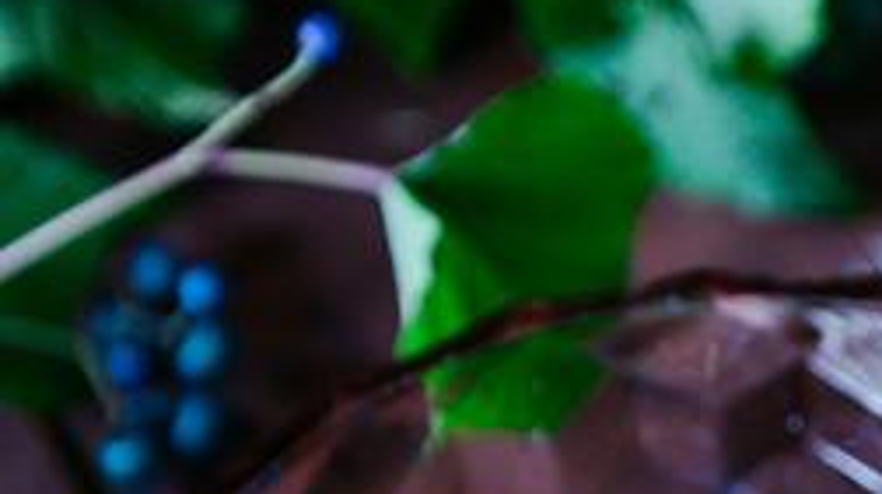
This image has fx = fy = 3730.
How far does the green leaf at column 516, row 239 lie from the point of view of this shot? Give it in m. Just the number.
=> 0.525
